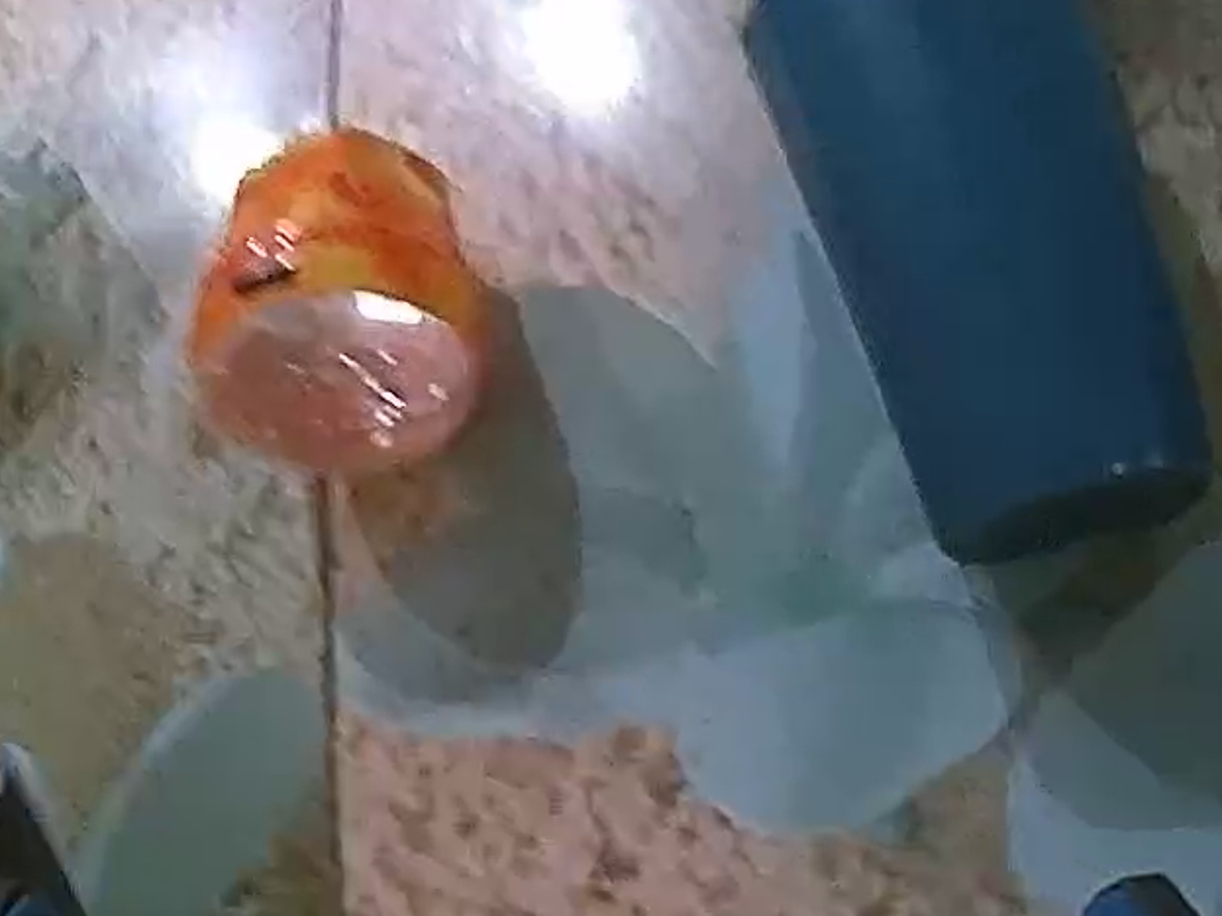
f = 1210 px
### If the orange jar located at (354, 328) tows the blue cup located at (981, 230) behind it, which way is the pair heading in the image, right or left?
left

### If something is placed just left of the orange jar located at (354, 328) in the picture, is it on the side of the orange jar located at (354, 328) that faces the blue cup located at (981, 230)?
no

